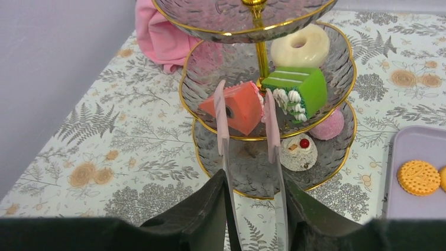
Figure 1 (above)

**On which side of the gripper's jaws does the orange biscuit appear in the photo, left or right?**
Right

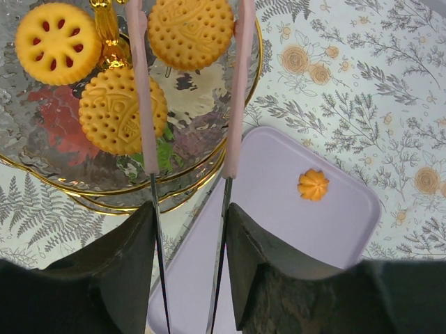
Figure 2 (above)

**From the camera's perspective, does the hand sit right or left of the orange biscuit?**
Right

